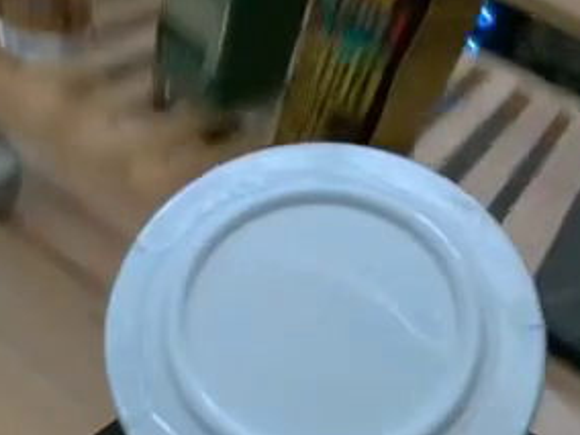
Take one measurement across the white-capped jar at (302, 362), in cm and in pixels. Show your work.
Actual size ~ 5.0 cm
Edge pixels: (107, 362), (544, 362)
Size in pixels = 544 - 107 = 437 px
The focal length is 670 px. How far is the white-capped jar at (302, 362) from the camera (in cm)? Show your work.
Depth = focal length * actual size / size in pixels = 670 * 5.0 / 437 = 7.7 cm
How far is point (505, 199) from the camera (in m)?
0.29
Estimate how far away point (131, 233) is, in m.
0.47
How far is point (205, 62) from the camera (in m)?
0.25
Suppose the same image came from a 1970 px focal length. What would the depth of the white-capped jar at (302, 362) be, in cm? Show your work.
Depth = focal length * actual size / size in pixels = 1970 * 5.0 / 437 = 22.5 cm
